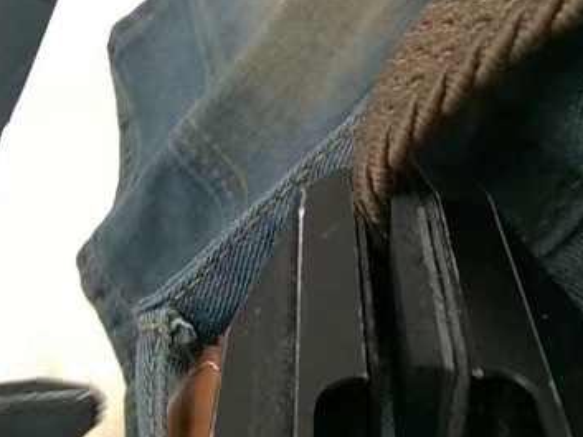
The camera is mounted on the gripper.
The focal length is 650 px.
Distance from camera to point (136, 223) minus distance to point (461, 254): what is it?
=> about 16.9 centimeters
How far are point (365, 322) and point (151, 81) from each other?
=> about 27.9 centimeters
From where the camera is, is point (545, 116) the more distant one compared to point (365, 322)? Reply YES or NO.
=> YES
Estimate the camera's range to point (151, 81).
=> about 32.2 centimeters
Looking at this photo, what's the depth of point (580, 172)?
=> about 8.4 centimeters
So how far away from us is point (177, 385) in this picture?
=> about 12.8 centimeters
